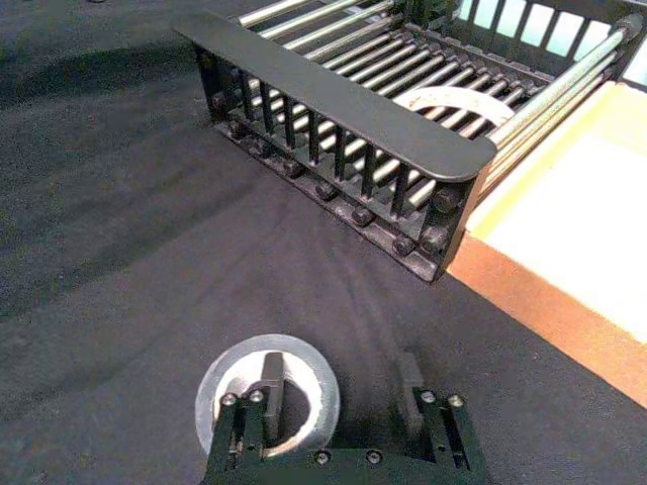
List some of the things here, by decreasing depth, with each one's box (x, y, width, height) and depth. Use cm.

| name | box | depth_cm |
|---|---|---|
| white ring | [393, 86, 122, 40] | 29.3 |
| cardboard box | [450, 82, 197, 325] | 24.1 |
| black metal dish rack | [175, 0, 472, 282] | 18.5 |

